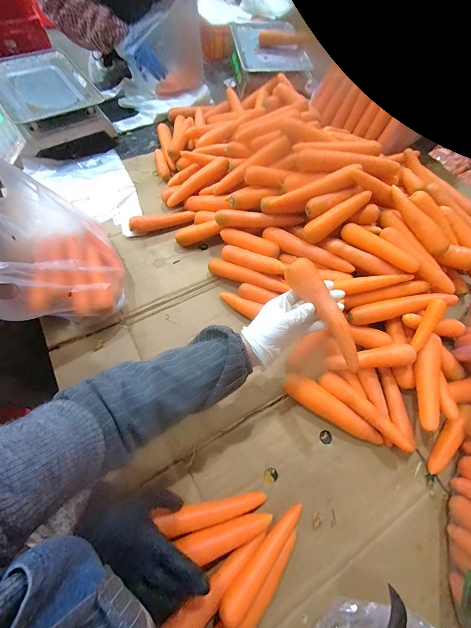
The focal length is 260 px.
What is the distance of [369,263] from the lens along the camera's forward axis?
0.50 meters

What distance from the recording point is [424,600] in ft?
1.23

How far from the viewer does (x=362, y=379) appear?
1.590 ft

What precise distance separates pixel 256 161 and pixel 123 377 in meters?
0.53

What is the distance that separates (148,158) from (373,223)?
25.35 inches

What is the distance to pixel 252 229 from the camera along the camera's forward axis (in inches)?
23.04

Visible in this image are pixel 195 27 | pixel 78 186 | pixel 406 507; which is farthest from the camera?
pixel 195 27

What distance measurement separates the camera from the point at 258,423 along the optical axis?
464mm

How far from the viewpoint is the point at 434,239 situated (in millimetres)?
496

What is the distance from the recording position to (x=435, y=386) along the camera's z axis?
44.0 centimetres

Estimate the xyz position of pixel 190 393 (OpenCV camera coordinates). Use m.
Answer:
(-0.057, 0.099, 0.319)

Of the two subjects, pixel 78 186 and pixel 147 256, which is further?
pixel 78 186

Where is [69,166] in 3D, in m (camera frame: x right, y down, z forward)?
(-0.465, -0.411, 0.709)

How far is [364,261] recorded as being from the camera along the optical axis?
1.635 feet

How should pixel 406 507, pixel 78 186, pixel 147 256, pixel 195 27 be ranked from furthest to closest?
pixel 195 27 → pixel 78 186 → pixel 147 256 → pixel 406 507

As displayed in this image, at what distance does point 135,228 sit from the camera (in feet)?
2.00

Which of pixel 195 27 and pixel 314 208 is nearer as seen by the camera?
pixel 314 208

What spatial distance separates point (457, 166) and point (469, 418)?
1872 millimetres

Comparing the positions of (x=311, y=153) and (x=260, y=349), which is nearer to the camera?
(x=260, y=349)

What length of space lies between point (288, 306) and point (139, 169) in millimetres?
640

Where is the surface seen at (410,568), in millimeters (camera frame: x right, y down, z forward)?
(266, 388, 391)

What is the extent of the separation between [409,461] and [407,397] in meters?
0.12

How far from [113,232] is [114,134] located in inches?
14.21
